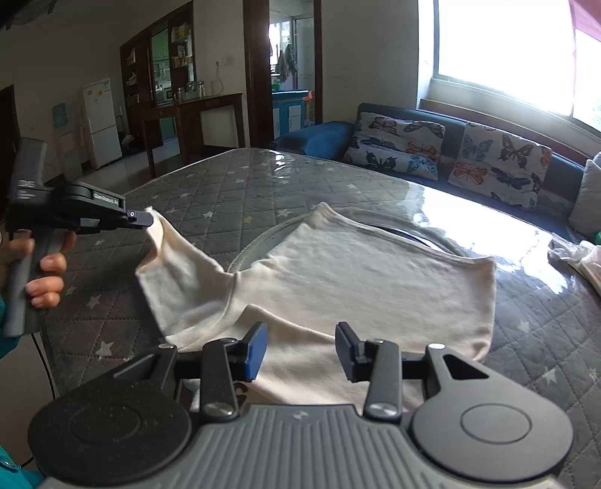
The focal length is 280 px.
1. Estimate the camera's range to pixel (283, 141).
around 147.5 cm
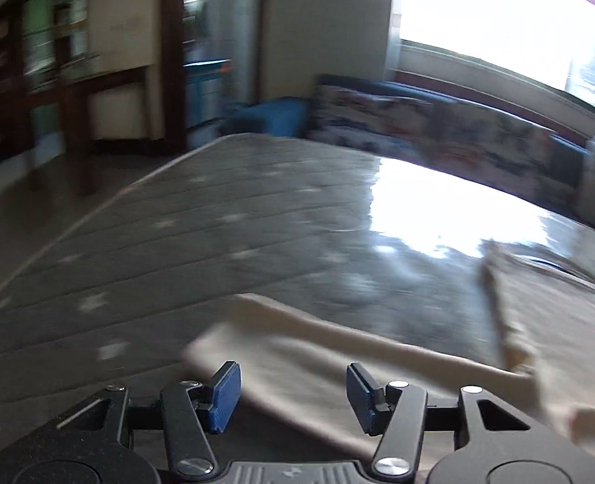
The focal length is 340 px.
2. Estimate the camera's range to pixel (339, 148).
around 62.5 cm
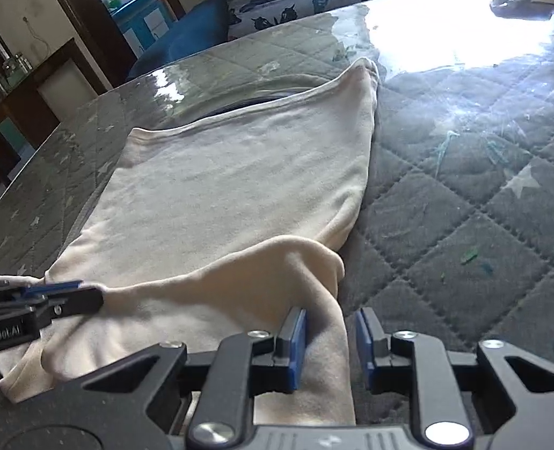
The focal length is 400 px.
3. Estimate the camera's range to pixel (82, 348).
around 22.6 cm
